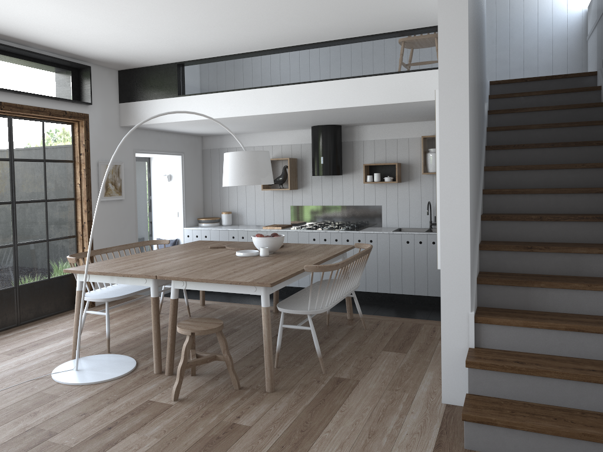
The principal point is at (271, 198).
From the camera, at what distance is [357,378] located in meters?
3.73

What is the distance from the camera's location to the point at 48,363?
420 centimetres

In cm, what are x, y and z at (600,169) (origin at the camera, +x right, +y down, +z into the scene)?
(257, -23, 406)

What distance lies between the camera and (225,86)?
19.5ft

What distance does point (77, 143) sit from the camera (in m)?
5.99

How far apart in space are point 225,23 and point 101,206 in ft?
9.18

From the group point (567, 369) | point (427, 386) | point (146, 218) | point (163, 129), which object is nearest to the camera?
point (567, 369)

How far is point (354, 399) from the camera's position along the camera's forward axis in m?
3.37

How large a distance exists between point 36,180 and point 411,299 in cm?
456

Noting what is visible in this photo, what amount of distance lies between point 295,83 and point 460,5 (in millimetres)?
2516

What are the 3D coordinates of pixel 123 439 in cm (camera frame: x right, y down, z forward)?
(-83, 136, 291)

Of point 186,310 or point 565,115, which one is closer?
point 565,115

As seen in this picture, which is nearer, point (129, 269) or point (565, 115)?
point (129, 269)

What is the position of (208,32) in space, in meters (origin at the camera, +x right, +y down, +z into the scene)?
(-0.60, -1.57, 4.93)

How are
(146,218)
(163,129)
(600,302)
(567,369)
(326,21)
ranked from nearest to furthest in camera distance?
(567,369) → (600,302) → (326,21) → (163,129) → (146,218)

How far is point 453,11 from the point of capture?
316 centimetres

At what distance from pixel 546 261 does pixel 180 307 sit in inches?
153

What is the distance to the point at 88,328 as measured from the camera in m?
5.18

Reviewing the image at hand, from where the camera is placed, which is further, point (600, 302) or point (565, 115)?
point (565, 115)

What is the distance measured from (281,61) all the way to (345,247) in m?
2.13

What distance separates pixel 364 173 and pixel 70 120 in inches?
145

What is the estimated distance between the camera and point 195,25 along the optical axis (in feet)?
15.4

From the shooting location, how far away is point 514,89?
553cm
